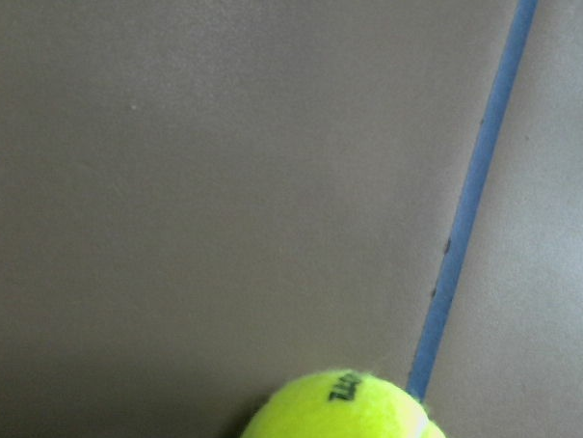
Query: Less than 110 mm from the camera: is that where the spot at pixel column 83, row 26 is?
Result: No
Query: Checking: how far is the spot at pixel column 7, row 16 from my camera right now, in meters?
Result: Close to 0.131 m.
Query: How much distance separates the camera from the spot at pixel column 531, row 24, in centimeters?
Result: Close to 20.2 cm.
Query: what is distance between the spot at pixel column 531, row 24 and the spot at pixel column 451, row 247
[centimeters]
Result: It's about 11.1 cm.
